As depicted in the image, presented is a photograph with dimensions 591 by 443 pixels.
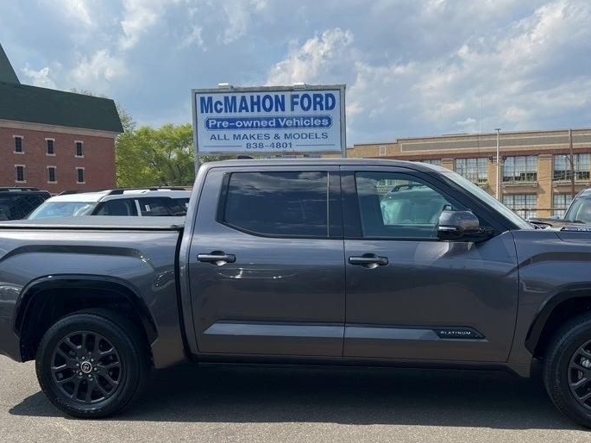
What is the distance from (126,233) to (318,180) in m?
1.48

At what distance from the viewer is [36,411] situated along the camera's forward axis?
201 inches

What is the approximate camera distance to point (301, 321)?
179 inches

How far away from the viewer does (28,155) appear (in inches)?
2823

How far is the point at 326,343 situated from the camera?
4.51 metres

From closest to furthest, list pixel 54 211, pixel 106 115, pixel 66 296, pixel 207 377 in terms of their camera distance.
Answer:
pixel 66 296 < pixel 207 377 < pixel 54 211 < pixel 106 115

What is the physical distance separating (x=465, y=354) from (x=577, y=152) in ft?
192

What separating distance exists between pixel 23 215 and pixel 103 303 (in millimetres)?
8694

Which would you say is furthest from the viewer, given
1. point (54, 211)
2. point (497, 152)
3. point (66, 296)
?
point (497, 152)

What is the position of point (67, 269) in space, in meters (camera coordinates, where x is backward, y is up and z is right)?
(-4.85, -0.36, -1.66)

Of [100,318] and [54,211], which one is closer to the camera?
[100,318]

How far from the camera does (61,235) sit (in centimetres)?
496

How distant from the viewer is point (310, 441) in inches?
165

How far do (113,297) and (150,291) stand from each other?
0.46 meters

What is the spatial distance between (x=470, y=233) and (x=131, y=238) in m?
2.46

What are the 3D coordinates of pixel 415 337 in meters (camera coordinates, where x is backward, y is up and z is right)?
(-4.36, -0.81, 0.83)

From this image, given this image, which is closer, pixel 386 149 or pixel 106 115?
pixel 386 149

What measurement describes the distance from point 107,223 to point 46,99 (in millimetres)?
75917

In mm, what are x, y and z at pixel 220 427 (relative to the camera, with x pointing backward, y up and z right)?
(-4570, -1473, -534)

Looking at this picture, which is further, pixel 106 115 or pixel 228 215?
pixel 106 115

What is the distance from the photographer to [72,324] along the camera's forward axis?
4.85 meters

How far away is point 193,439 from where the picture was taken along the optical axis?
4348 millimetres

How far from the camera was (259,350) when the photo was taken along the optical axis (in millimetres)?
4635
